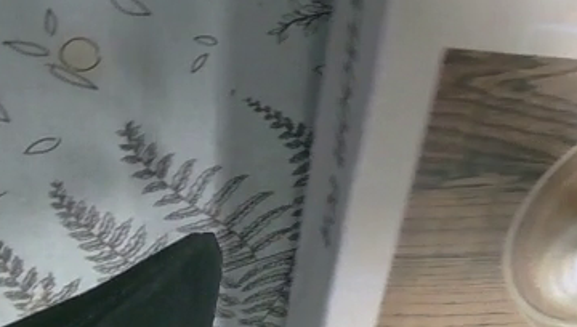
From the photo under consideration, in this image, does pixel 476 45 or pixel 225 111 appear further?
pixel 225 111

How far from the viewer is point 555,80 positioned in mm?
116

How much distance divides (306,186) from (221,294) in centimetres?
3.8

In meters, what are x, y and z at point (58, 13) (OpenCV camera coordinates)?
(-0.043, -0.029, 0.145)

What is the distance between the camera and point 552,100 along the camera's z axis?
0.118 meters

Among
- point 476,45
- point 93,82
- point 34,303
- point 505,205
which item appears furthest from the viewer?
point 34,303

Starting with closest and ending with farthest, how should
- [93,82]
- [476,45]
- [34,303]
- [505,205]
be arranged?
[476,45]
[505,205]
[93,82]
[34,303]

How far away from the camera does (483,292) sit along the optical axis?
145 mm

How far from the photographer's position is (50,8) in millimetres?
144

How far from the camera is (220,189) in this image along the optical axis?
181mm

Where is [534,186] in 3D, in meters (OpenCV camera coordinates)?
(0.048, 0.005, 0.130)

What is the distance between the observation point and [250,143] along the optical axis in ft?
0.584

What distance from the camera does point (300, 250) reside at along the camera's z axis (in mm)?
188

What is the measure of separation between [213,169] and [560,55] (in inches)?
3.67

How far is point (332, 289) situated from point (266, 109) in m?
0.054

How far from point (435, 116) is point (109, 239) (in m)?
0.091

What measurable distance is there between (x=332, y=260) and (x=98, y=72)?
63 mm

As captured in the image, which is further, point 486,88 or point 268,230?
point 268,230

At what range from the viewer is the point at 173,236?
182 mm

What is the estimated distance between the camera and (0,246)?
0.164 m

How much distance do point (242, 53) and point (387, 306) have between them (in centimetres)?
6.7

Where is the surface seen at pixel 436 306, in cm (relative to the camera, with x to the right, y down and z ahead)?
(3.2, 3.1, 14.6)
